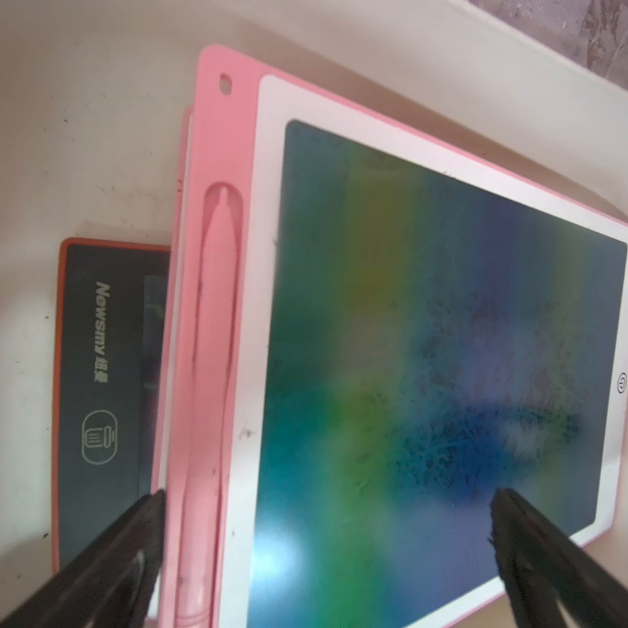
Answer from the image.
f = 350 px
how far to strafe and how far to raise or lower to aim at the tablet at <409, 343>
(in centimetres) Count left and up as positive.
-3.0, +1.6
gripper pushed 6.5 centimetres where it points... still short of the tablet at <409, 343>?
Nope
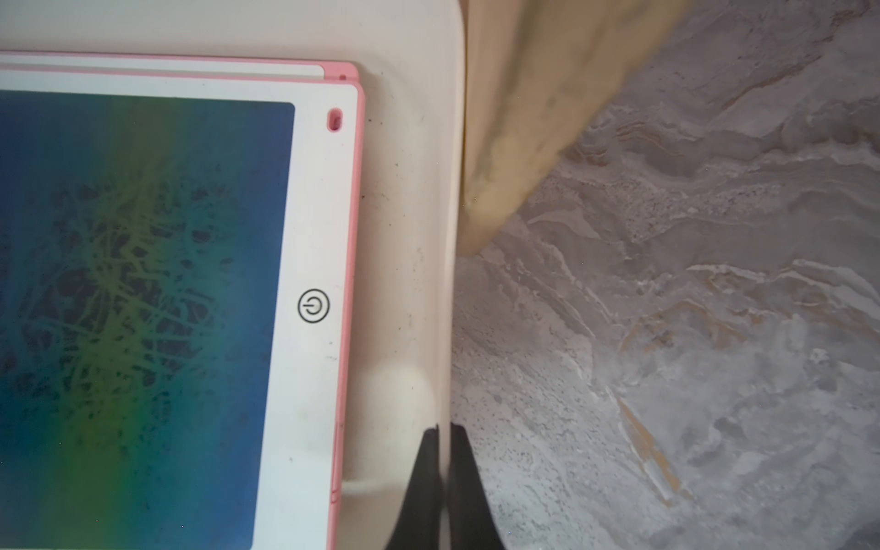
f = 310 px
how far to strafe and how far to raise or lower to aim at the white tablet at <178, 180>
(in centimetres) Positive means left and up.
+10.3, +6.4
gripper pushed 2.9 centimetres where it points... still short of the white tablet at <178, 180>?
Yep
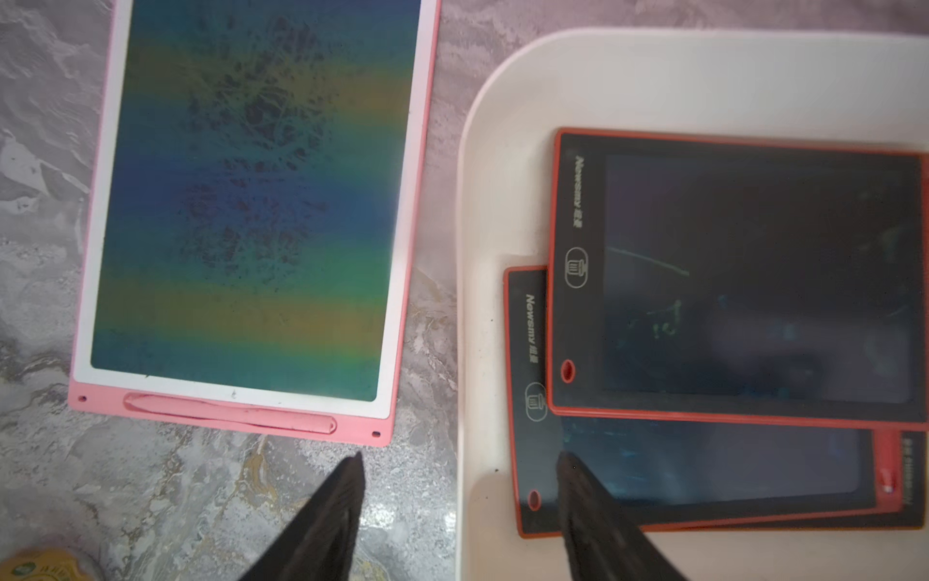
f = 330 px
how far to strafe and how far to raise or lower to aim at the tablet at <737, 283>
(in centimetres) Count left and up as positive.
-16.0, +0.4
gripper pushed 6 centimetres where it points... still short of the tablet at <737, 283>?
Yep
